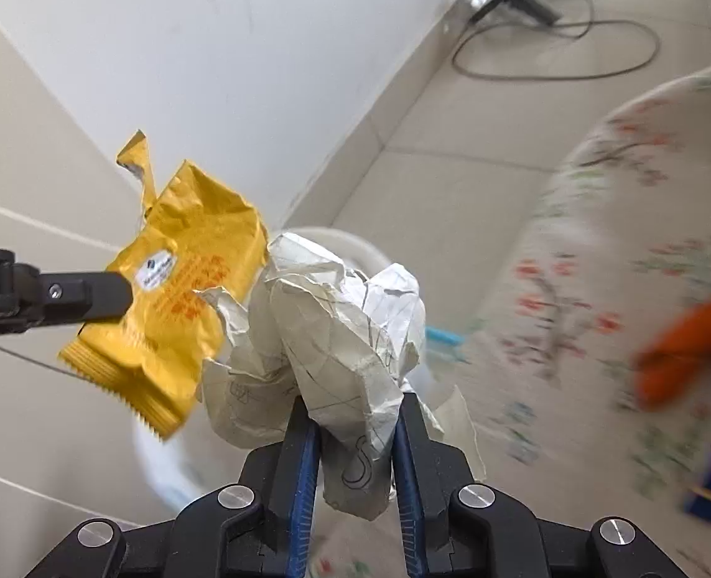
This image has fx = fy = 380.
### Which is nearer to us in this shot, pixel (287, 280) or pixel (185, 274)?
Pixel (287, 280).

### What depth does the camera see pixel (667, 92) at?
16.5cm.

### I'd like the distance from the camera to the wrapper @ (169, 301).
14.3cm.

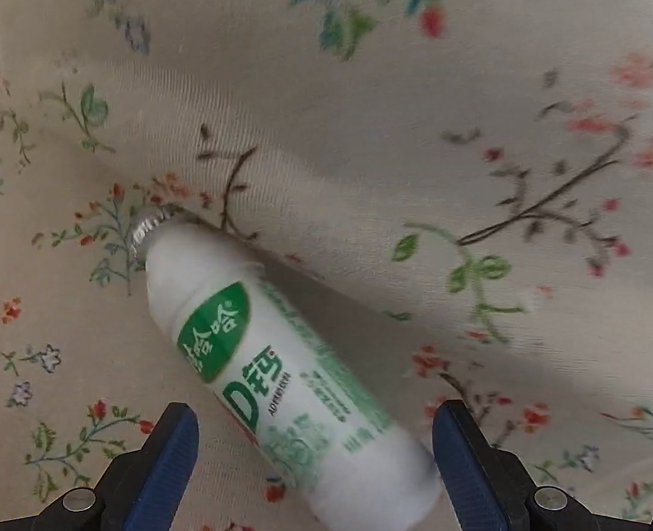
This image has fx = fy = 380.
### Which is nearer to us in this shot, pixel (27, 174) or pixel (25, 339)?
Pixel (25, 339).

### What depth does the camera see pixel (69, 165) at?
18.4cm.

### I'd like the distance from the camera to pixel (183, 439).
9.4cm.

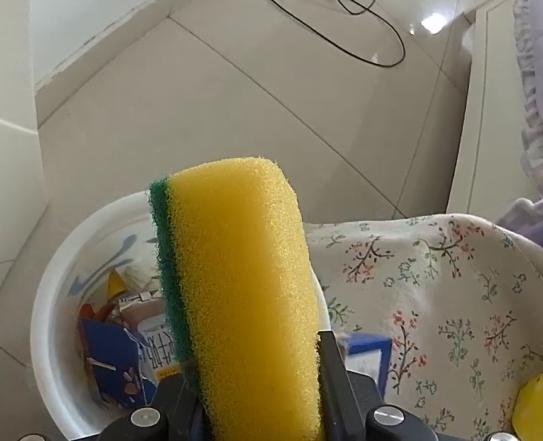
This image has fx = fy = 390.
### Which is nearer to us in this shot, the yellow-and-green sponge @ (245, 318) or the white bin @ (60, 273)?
The yellow-and-green sponge.

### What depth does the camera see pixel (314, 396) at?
8.3cm.

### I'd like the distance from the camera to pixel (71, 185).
47.3cm.

